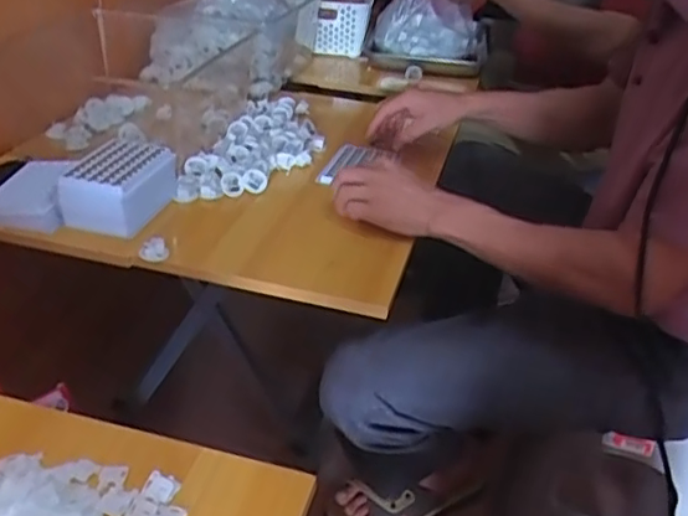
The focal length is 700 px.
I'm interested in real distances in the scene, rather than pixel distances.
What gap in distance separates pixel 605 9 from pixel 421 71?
34.9 cm

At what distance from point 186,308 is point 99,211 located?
27.6 cm

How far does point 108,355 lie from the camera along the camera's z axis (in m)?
1.130

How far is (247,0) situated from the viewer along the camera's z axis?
1244 millimetres

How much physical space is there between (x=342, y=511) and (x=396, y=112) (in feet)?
2.042

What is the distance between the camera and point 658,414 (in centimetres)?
83.7

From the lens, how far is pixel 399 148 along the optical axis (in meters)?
1.097

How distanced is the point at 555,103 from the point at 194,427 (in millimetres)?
786

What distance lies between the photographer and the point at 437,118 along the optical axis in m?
1.064

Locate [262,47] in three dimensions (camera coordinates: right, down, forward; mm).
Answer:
(-140, -362, 1208)

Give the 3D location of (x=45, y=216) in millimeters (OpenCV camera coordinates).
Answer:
(-354, -49, 834)

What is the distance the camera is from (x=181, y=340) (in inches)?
43.41

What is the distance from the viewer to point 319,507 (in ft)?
3.650

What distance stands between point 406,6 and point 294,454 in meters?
0.884

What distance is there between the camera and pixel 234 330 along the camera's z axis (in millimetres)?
1067

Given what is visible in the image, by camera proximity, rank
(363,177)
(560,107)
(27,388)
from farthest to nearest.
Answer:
(27,388) > (560,107) > (363,177)

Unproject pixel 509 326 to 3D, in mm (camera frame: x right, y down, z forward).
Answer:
(201, 84, 853)

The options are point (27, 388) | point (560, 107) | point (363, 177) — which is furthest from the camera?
point (27, 388)

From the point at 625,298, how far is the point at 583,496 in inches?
21.86

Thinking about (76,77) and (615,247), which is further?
(76,77)

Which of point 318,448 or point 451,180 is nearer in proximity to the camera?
point 318,448

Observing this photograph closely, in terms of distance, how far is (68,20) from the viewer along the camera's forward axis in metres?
1.135

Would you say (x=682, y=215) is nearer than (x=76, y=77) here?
Yes
